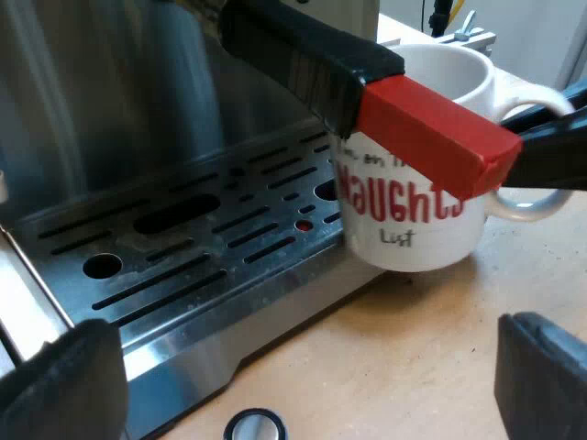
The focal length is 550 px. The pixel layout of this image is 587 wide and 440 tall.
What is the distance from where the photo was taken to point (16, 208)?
0.298 metres

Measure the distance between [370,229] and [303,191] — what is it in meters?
0.076

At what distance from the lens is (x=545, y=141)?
0.254 meters

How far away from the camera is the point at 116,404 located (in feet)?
0.380

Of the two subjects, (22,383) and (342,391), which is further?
(342,391)

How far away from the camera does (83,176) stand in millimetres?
315

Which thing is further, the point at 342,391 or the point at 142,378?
the point at 342,391

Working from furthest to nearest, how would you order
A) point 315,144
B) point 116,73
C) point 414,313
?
point 315,144 > point 414,313 > point 116,73

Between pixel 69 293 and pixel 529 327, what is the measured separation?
22.7 cm

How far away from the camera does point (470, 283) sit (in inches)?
15.36

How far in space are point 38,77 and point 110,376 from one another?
0.677ft

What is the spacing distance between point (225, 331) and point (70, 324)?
7.1 centimetres

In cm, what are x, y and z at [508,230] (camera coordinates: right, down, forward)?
(16.4, -0.3, 44.1)

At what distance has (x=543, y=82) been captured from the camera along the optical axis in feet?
4.302

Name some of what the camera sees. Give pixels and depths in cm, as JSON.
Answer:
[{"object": "white mug", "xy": [413, 211], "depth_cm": 27.3}]

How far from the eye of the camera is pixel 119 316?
26.4 cm

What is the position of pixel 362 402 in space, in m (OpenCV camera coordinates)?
(0.034, 0.093, 0.308)

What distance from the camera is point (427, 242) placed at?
11.38 inches
